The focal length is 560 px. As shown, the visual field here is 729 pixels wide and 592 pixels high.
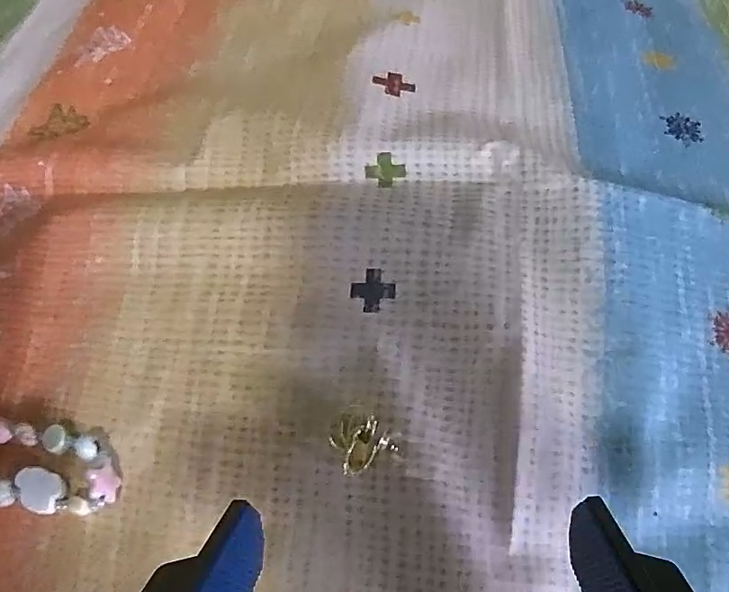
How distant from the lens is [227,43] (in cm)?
28.1

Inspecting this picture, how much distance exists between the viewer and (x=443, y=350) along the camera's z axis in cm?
18.5

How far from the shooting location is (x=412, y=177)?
0.718 feet

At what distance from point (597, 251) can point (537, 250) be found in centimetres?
2.3

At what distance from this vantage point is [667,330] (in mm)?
181

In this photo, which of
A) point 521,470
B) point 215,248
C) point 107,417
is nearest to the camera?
point 521,470

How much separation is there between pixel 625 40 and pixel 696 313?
0.578ft

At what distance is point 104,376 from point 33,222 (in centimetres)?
9.9

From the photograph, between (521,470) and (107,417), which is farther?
(107,417)

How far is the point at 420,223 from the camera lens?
0.21 meters

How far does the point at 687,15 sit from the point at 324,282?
0.30 meters

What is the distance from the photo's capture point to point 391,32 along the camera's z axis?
27.1 cm

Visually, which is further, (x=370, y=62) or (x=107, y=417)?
(x=370, y=62)

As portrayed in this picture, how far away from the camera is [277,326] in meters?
0.20

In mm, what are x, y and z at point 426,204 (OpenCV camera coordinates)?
(23, -36, 212)

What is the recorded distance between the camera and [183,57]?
0.28 m

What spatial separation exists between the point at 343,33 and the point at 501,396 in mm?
208

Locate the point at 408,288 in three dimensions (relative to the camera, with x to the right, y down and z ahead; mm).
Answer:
(15, -3, 197)

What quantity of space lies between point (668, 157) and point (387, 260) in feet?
0.46

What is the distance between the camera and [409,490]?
16.4cm

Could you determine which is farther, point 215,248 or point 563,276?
point 215,248

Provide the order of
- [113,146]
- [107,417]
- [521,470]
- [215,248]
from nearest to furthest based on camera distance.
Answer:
[521,470], [107,417], [215,248], [113,146]

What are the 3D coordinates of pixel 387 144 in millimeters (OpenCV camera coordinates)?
(9, -64, 229)
